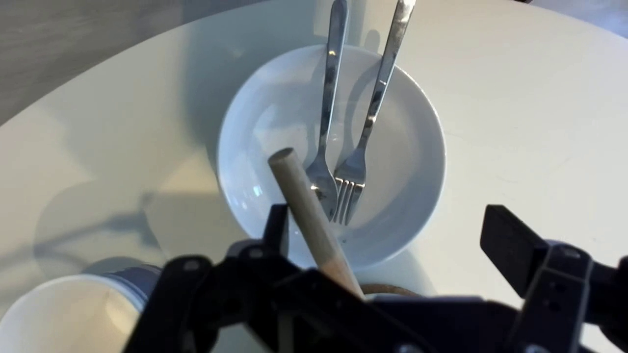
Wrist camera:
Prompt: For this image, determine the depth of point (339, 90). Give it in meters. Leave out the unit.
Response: 0.311

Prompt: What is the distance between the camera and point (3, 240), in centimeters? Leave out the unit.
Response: 29.6

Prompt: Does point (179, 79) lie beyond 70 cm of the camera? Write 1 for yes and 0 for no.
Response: 0

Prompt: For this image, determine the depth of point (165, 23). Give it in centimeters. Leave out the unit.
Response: 98.7

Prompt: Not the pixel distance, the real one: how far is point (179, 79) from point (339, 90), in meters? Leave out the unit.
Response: 0.141

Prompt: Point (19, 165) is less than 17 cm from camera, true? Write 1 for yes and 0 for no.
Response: 0

